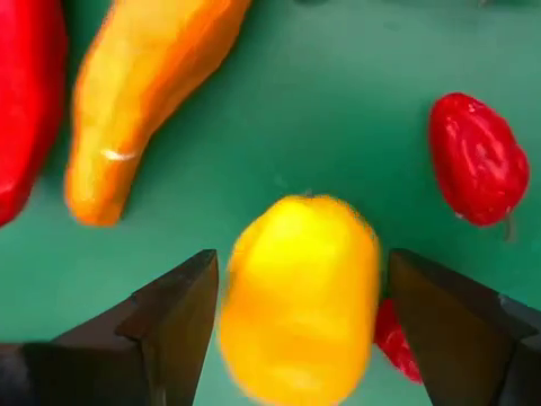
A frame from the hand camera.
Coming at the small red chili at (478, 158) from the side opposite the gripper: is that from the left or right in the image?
right
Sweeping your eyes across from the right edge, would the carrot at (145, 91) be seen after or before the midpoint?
after
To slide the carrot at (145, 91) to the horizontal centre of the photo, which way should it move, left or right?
right
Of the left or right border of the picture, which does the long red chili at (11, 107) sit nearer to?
left
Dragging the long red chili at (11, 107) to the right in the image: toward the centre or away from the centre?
toward the centre
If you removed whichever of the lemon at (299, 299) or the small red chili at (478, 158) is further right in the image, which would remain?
the lemon
